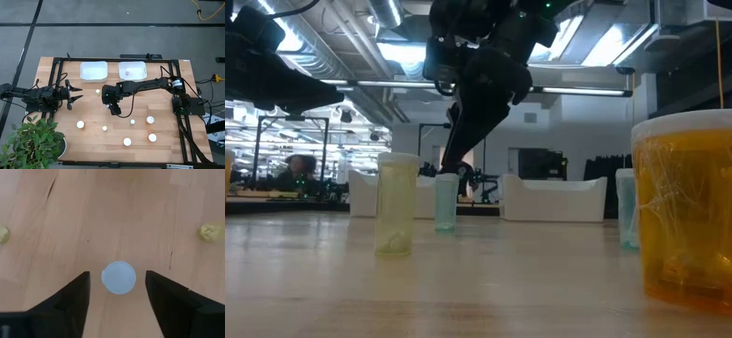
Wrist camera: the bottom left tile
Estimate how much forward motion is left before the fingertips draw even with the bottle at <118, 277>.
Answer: Roughly 0.3 inches.
